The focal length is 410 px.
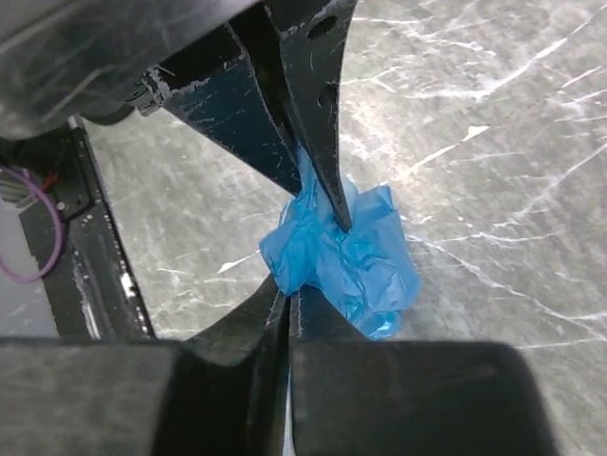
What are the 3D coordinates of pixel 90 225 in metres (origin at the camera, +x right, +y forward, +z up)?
(-0.273, 0.523, 0.003)

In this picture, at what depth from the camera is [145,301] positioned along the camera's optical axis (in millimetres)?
489

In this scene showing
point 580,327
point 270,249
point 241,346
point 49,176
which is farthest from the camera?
point 49,176

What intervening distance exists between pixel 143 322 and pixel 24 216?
23.9cm

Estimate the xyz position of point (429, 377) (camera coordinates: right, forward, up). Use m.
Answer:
(0.010, 0.032, -0.012)

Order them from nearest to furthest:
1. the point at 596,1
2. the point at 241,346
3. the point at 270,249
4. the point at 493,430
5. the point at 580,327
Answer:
the point at 493,430, the point at 241,346, the point at 270,249, the point at 580,327, the point at 596,1

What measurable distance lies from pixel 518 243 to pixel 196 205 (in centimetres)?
35.0

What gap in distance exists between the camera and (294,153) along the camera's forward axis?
0.143 meters

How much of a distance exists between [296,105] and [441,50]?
377mm

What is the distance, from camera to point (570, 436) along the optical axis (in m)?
0.354

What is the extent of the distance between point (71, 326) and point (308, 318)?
0.518 meters

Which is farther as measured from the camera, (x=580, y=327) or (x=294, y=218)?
(x=580, y=327)

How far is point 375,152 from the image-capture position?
0.433m

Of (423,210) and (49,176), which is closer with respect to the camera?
(423,210)

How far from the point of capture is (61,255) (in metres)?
0.527

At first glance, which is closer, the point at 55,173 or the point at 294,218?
the point at 294,218

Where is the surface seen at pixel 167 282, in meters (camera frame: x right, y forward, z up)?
(-0.160, 0.484, -0.063)

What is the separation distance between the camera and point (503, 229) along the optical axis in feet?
1.276

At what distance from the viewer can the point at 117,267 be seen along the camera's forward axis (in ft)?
1.655

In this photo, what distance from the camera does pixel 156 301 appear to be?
19.11 inches

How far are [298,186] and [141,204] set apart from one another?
0.405 metres

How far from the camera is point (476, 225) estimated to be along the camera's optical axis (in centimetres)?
39.6

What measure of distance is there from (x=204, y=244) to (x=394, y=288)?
1.090 feet
